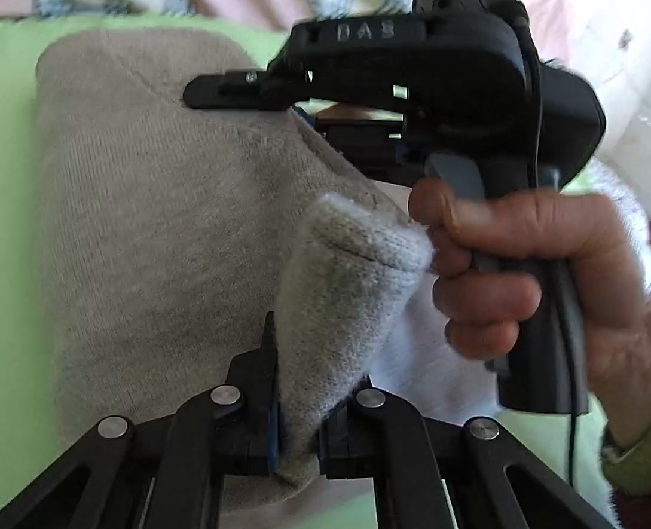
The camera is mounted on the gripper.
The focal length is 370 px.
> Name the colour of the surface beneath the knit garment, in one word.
Green
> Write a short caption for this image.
Folding a knit garment with handheld grippers
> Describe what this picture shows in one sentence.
A hand holds a black gripper device over a folded grey-beige knit garment on a light green surface, while another black gripper in the foreground pinches part of the fabric.
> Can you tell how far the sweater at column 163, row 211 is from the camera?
It's about 0.135 m away.
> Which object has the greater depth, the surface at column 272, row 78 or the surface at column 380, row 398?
The surface at column 272, row 78 is more distant.
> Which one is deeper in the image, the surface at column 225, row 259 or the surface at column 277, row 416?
The surface at column 225, row 259, it's more distant.
